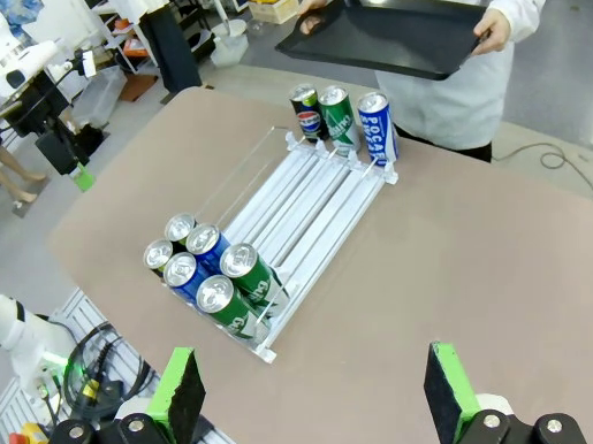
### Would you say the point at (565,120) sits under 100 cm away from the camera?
no

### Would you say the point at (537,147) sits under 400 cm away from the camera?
yes

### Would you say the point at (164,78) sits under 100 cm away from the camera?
no

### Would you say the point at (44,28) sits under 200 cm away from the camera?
no

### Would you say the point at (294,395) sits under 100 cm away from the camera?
yes

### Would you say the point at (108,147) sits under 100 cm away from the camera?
no

